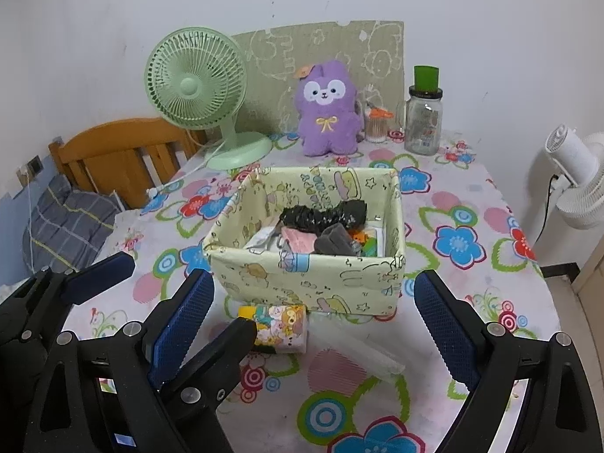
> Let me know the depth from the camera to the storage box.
0.240 m
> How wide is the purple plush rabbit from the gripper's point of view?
0.123 m
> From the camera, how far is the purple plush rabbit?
0.548 m
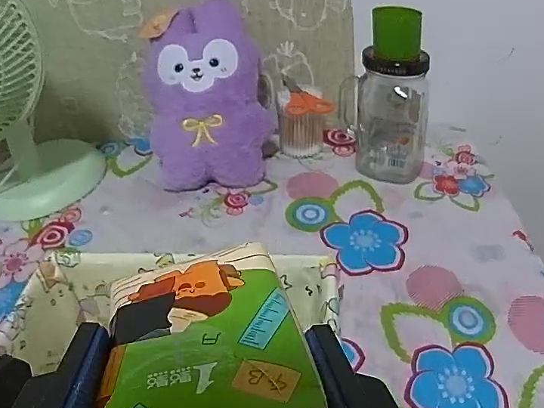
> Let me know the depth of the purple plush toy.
0.492 m
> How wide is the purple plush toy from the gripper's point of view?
0.122 m
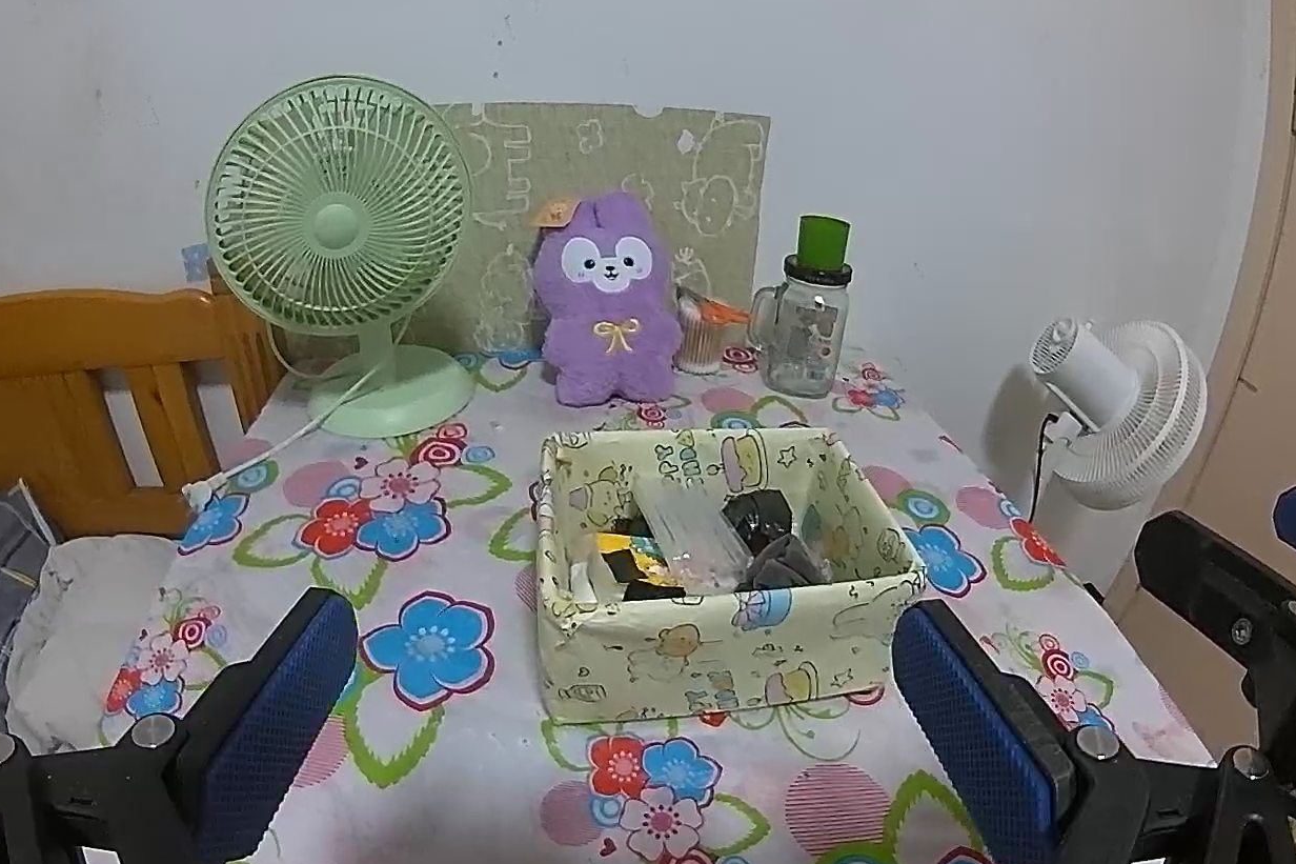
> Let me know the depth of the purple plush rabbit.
0.626 m
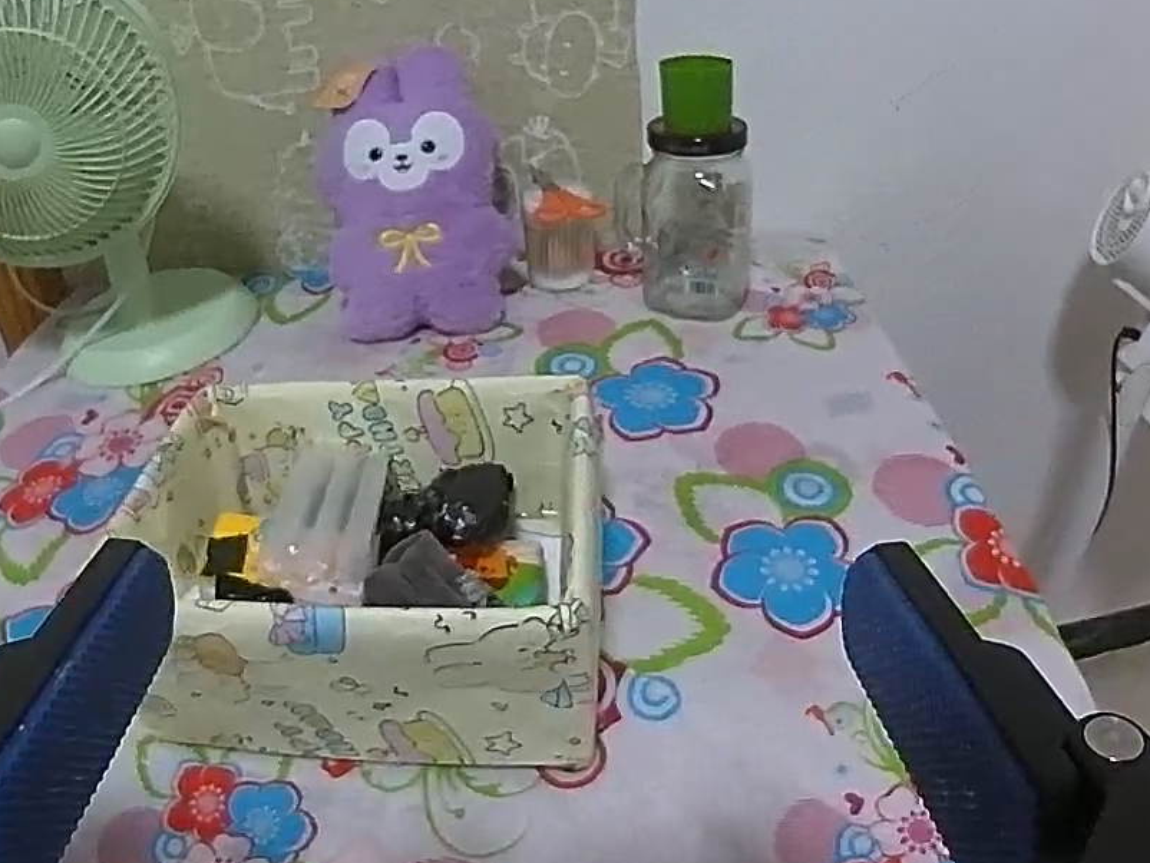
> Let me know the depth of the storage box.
0.294 m
